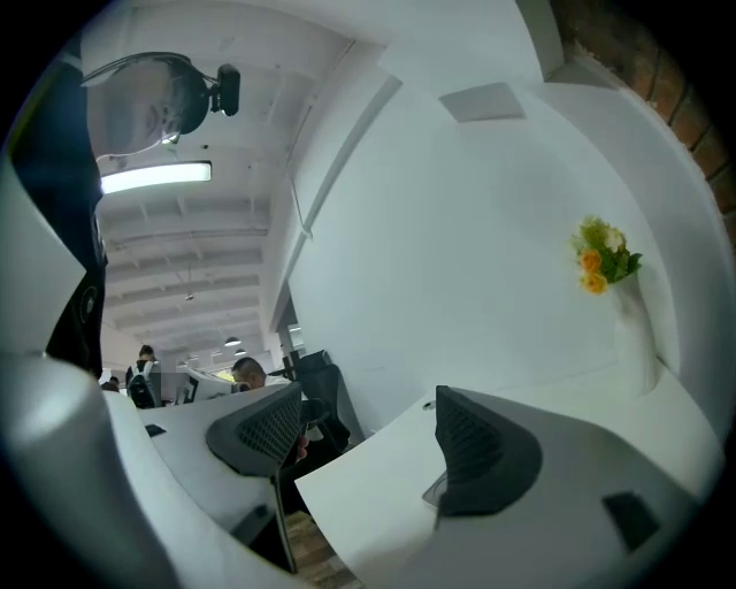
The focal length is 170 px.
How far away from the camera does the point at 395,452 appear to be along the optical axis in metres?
0.38

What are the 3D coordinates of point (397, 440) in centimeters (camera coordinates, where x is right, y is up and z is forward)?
(8.4, -43.7, 44.0)

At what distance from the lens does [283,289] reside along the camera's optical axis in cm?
226.8

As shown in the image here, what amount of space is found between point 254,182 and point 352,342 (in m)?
2.31

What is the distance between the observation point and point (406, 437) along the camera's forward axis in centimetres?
43.7

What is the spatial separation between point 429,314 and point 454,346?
0.15 m

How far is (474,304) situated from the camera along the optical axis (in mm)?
510

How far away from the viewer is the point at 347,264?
3.330ft

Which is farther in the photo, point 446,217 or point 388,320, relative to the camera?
point 388,320

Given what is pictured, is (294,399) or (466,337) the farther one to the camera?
(466,337)

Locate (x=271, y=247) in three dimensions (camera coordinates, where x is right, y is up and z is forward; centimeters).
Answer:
(-148.0, 74.7, 238.1)

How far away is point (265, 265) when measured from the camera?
3.05 meters

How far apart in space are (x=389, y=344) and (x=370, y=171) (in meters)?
0.87

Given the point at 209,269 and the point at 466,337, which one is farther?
the point at 209,269

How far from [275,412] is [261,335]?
623.9 centimetres

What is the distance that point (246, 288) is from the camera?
4.11 metres

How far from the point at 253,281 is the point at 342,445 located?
4.42m

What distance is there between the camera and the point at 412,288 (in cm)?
69.4

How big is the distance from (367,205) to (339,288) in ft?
1.77

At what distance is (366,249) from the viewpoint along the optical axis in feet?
2.85

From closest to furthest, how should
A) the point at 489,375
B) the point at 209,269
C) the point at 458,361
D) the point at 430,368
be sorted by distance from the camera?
the point at 489,375 → the point at 458,361 → the point at 430,368 → the point at 209,269

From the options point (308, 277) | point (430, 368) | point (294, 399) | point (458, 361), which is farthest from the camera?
point (308, 277)

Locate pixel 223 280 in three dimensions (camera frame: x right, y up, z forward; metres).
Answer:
(-3.681, 0.430, 3.618)
